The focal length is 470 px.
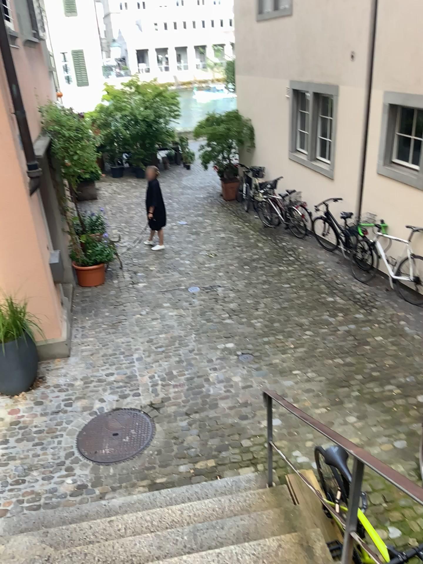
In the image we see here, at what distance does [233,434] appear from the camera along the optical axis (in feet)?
14.0

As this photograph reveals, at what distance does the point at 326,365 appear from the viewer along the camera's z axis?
4.98m

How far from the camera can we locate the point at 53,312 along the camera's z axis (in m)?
4.79

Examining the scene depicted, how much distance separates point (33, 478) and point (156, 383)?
4.86 feet

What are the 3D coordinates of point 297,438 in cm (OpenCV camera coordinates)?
(77, 144, 415)

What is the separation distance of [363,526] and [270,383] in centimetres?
279

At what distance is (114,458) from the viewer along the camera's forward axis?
4.12 metres

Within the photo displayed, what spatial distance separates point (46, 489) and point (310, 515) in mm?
2090

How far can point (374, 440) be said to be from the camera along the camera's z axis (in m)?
4.05

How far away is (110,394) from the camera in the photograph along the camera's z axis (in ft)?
16.0

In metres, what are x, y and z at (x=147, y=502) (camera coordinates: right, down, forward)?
(-0.48, 1.72, 3.56)

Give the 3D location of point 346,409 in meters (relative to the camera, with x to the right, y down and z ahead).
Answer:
(1.25, 1.24, 4.34)

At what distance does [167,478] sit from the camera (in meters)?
3.87

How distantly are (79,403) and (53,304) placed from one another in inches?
41.2

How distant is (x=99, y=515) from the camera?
135 inches

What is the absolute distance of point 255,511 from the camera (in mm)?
3160
